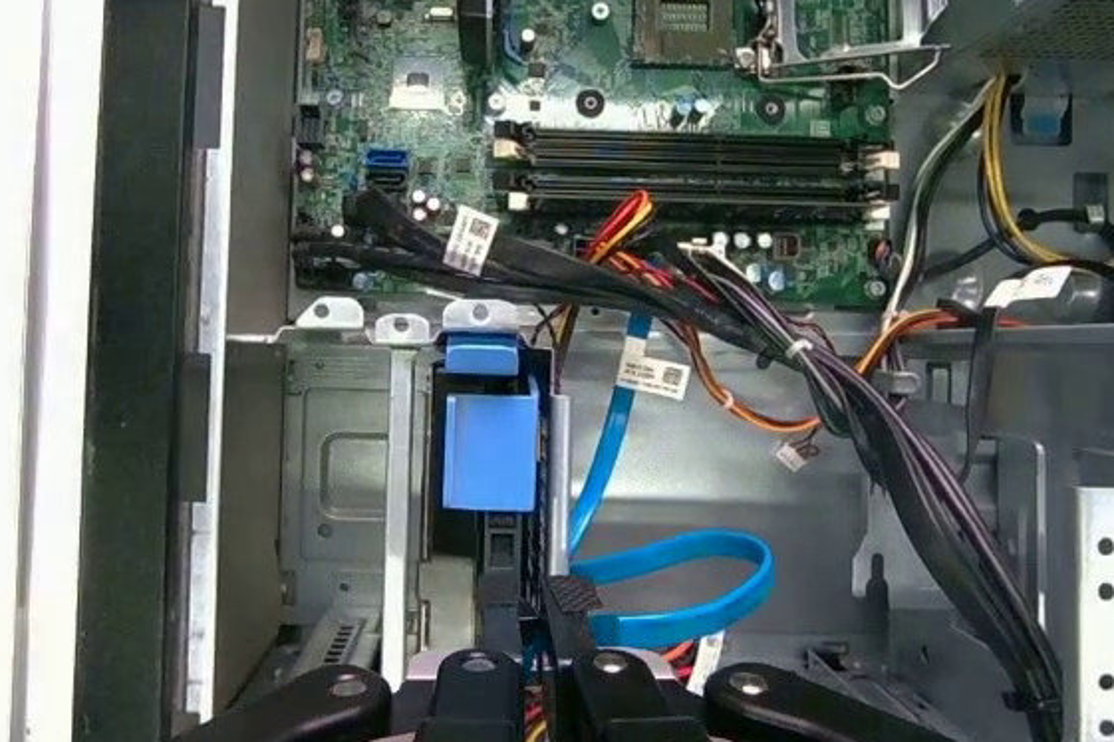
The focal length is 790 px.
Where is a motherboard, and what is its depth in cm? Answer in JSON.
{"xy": [553, 32], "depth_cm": 32.5}
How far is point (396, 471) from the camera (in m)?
0.180
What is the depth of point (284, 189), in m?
0.299
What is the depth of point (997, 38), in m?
0.276
